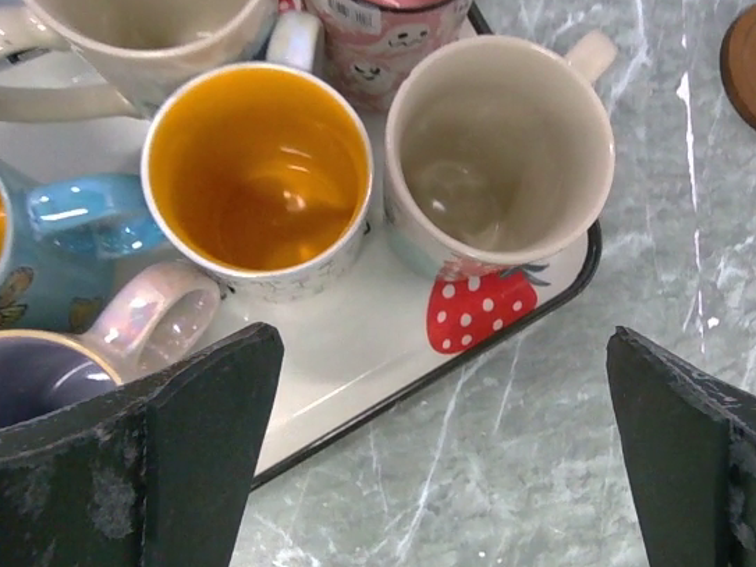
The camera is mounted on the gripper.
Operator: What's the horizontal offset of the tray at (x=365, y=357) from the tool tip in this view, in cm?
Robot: Approximately 5.2 cm to the left.
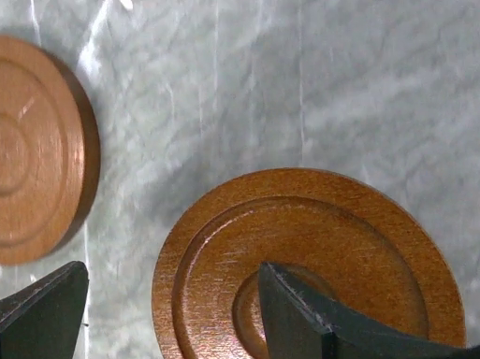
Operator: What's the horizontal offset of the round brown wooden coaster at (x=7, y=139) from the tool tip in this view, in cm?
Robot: Approximately 8.1 cm to the left.
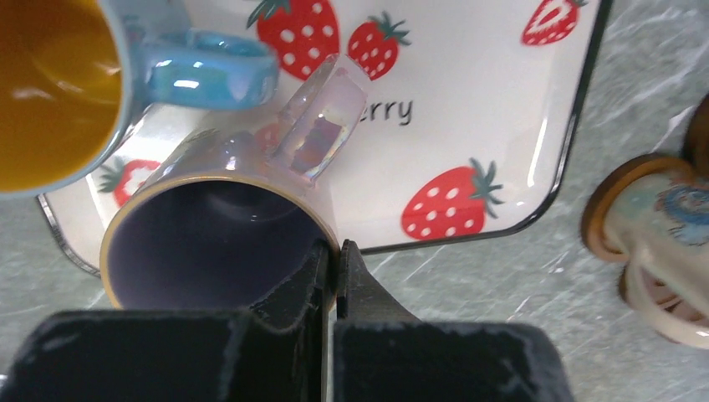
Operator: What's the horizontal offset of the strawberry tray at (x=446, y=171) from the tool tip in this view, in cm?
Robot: Approximately 7.5 cm to the right.
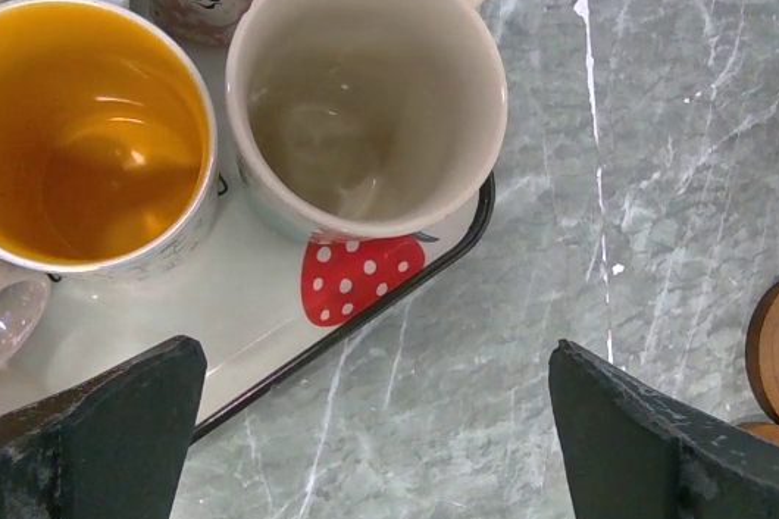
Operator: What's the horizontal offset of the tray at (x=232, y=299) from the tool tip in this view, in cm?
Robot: Approximately 7.8 cm to the left.
